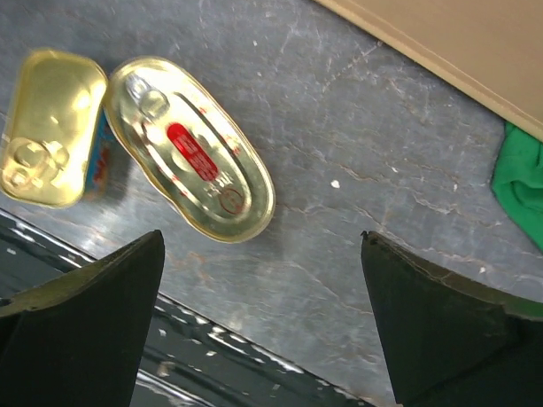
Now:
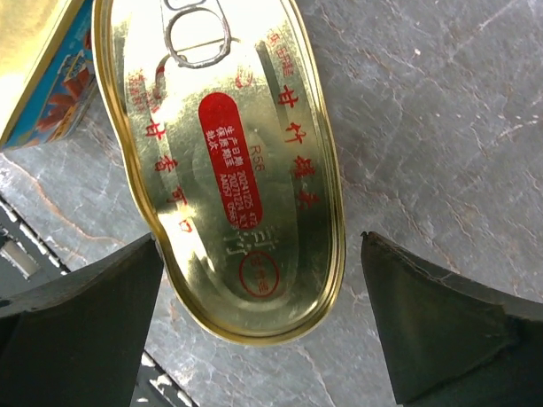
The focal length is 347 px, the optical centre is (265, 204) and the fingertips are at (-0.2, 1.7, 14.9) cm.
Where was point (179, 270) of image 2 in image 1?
[191, 216]
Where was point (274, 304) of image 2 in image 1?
[247, 213]
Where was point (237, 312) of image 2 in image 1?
[230, 226]
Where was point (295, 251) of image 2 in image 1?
[243, 179]
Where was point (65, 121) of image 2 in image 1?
[103, 180]
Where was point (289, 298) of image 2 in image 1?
[253, 206]
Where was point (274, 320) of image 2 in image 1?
[251, 222]
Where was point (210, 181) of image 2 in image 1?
[186, 165]
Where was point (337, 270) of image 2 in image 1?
[267, 179]
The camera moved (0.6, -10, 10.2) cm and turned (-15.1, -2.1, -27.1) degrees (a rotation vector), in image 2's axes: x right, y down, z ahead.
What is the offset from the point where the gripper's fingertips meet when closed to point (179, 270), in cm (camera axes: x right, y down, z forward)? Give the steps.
In image 1: (191, 216)
Lens distortion: small
Corrected for the turn = (191, 216) rotated by (15.1, 2.1, 27.1) degrees = (226, 93)
Disparity in y = 93 − 270 = -177 px
Pixels from centre = 93 − 204 = -111 px
Depth = (focal length × move down − pixels from centre × move ahead) / disparity = (347 × (-10) − (-111) × 10.2) / (-177) = (-3470 − (-1132.2)) / (-177) = -2337.8 / (-177) = 13.2 cm
Right of the camera = (x − centre x) × depth / focal length = (179 − 265) × 13.2 / 347 = -3.3 cm
Down from the camera = (y − centre y) × depth / focal length = (270 − 204) × 13.2 / 347 = 2.5 cm
Offset = (right, down, depth) − fingertips = (-3.3, 2.5, 13.2) − (-0.2, 1.7, 14.9) = (-3.1, 0.8, -1.7) cm
Between the fingers? maybe
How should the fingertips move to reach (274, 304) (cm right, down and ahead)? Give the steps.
In image 1: (247, 213)
Lens distortion: small
Corrected for the turn = (247, 213) rotated by (15.1, 2.1, 27.1) degrees = (279, 117)
Disparity in y = 117 − 304 = -187 px
Pixels from centre = 117 − 204 = -87 px
Depth = (focal length × move down − pixels from centre × move ahead) / disparity = (347 × (-10) − (-87) × 10.2) / (-187) = (-3470 − (-887.4)) / (-187) = -2582.6 / (-187) = 13.8 cm
Right of the camera = (x − centre x) × depth / focal length = (274 − 265) × 13.8 / 347 = 0.4 cm
Down from the camera = (y − centre y) × depth / focal length = (304 − 204) × 13.8 / 347 = 4.0 cm
Offset = (right, down, depth) − fingertips = (0.4, 4.0, 13.8) − (-0.2, 1.7, 14.9) = (0.6, 2.3, -1.1) cm
Between the fingers? maybe
